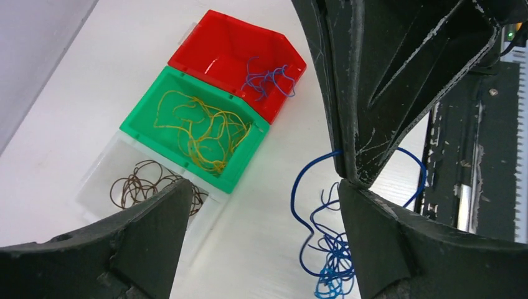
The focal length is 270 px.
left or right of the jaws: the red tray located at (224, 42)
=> Left, judging by the image.
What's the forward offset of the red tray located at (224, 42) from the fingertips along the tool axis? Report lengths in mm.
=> About 376 mm, forward only.
